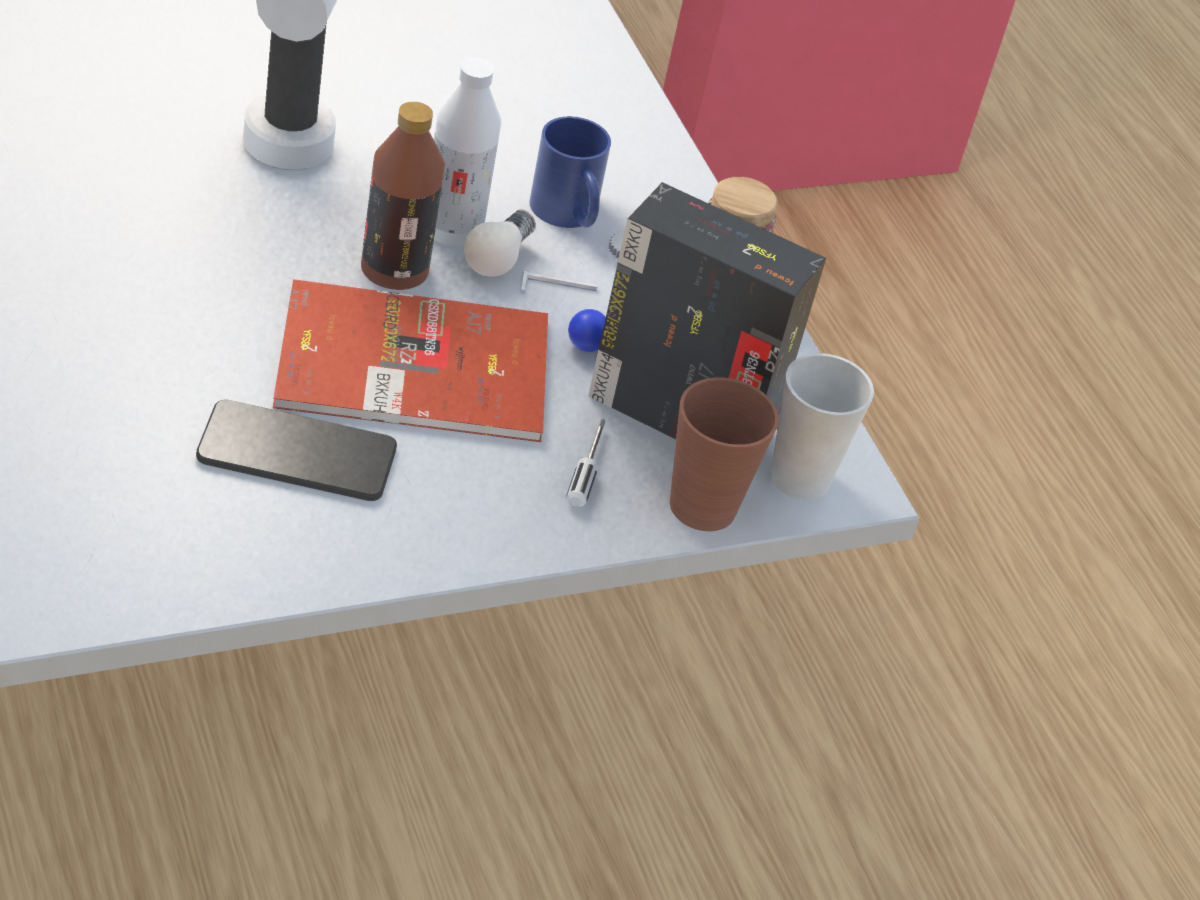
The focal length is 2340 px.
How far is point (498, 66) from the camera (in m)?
2.40
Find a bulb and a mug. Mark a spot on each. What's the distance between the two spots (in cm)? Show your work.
Bulb: pixel (498, 243), depth ≈ 212.7 cm
Mug: pixel (570, 172), depth ≈ 218.6 cm
Difference across the image ≈ 9.7 cm
Depth difference = 218.6 - 212.7 = 5.9 cm
Straight-line distance = √(difference across the image² + depth difference²) = √(9.7² + 5.9²) = 11.4 cm
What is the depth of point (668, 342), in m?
1.98
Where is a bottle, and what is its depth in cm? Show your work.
Position in the image: (466, 151)
Edges: (438, 147), (495, 156)
Size in the image = √((495 - 438)² + (156 - 147)²) = 58 px
Actual size ≈ 5.3 cm
Depth = focal length × actual size / size in the image = 2340 × 5.3 / 58 = 213.8 cm
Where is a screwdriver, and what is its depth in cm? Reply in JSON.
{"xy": [584, 474], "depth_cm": 197.1}
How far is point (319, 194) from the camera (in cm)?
220.7
